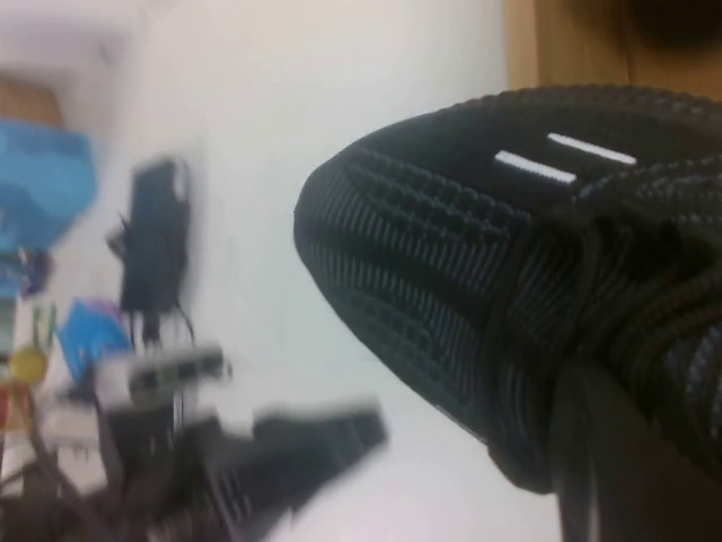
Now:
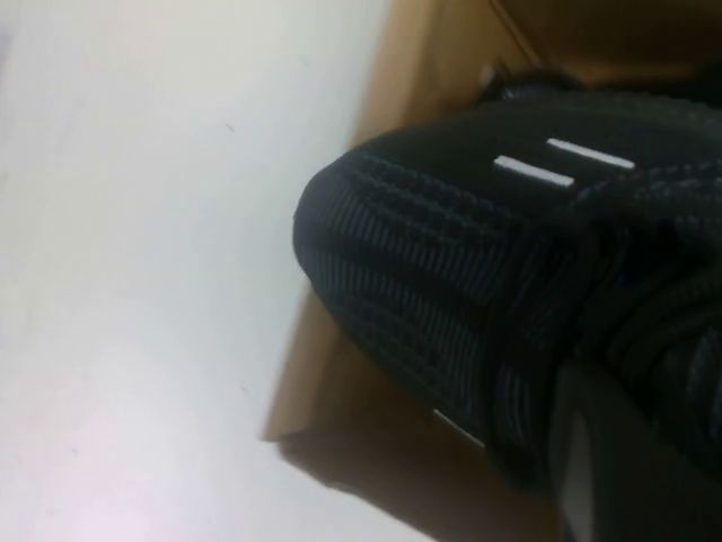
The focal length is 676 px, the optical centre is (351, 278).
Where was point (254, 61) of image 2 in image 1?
[400, 81]
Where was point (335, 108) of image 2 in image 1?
[476, 79]
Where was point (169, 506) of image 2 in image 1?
[438, 428]
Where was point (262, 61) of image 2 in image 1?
[406, 78]
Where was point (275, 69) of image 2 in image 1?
[419, 78]
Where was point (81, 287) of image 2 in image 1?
[312, 305]
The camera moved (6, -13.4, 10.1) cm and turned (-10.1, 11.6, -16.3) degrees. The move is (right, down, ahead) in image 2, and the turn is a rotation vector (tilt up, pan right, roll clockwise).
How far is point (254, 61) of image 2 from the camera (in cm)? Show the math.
Match in image 1: (400, 81)
Lens distortion: small
With the camera's turn undone = (400, 81) rotated by (10.1, -11.6, 16.3) degrees = (338, -51)
Shift in y = -51 - 61 = -112 px
Pixels from centre = -51 - 278 = -329 px
Depth = (focal length * move down - pixels from centre * move ahead) / shift = (676 * (-13.4) - (-329) * 10.1) / (-112) = (-9058.4 - (-3322.9)) / (-112) = -5735.5 / (-112) = 51.2 cm
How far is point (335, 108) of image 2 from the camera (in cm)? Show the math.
Match in image 1: (476, 79)
Lens distortion: small
With the camera's turn undone = (476, 79) rotated by (10.1, -11.6, 16.3) degrees = (413, -24)
Shift in y = -24 - 108 = -132 px
Pixels from centre = -24 - 278 = -302 px
Depth = (focal length * move down - pixels from centre * move ahead) / shift = (676 * (-13.4) - (-302) * 10.1) / (-132) = (-9058.4 - (-3050.2)) / (-132) = -6008.2 / (-132) = 45.5 cm
